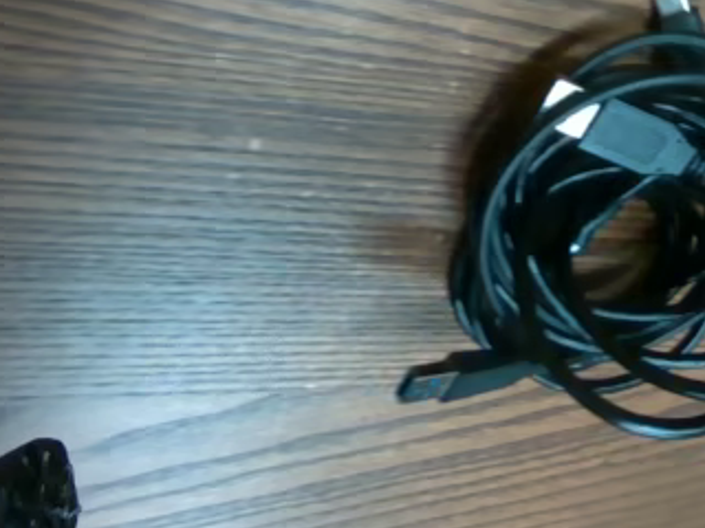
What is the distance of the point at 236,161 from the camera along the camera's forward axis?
0.185 metres

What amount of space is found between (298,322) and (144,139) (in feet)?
0.224

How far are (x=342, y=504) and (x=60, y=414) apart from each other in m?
0.098

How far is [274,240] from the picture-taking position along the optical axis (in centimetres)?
19.8

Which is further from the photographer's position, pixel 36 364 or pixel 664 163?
pixel 36 364

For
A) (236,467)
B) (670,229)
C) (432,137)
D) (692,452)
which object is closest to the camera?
(432,137)

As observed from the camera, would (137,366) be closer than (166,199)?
No

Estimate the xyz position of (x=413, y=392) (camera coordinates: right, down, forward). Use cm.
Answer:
(1.6, 3.3, 18.4)

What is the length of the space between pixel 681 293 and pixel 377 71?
0.377ft

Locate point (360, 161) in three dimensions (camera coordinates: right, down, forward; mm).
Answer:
(3, -27, 191)

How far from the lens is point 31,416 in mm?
210

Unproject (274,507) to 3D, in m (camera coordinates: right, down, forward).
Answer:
(-0.025, 0.081, 0.247)

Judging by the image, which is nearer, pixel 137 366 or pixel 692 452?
pixel 137 366

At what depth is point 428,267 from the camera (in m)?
0.212

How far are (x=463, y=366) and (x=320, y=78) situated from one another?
3.22 inches

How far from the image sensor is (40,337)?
7.82 inches

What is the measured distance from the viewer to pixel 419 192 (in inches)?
7.85

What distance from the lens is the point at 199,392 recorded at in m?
0.218

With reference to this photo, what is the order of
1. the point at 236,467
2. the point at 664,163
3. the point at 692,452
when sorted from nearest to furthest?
the point at 664,163
the point at 236,467
the point at 692,452

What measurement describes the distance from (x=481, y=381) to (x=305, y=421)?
0.066 m

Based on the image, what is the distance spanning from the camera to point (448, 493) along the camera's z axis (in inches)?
10.36

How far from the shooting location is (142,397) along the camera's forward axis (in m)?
0.214

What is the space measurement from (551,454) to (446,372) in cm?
10.6
